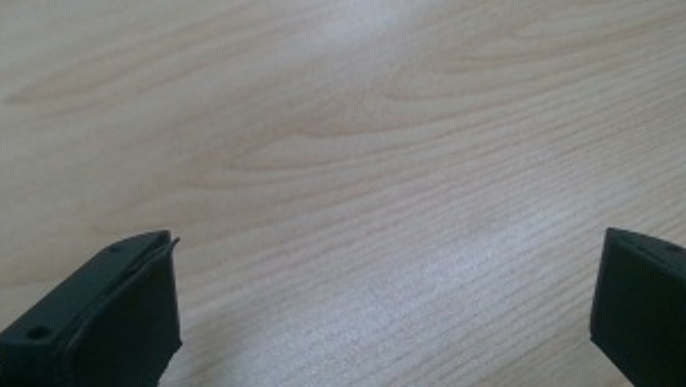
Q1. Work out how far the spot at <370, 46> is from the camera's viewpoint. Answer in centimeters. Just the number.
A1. 16.9

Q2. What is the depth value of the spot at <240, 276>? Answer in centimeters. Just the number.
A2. 12.5

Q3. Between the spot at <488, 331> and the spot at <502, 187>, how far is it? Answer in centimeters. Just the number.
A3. 4.3

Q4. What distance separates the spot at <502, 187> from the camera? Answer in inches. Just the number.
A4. 5.6

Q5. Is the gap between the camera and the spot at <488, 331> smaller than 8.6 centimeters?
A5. No.

